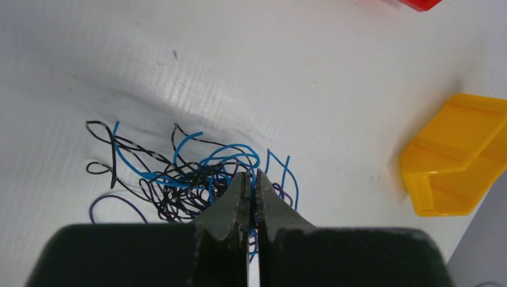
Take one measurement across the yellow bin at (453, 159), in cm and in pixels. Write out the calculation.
True size ~ 17.5 cm
Opposite edges: (453, 96), (453, 214)
Size in pixels = 214 - 96 = 118 px
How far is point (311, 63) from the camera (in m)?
0.24
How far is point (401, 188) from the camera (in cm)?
41.1
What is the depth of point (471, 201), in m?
0.38
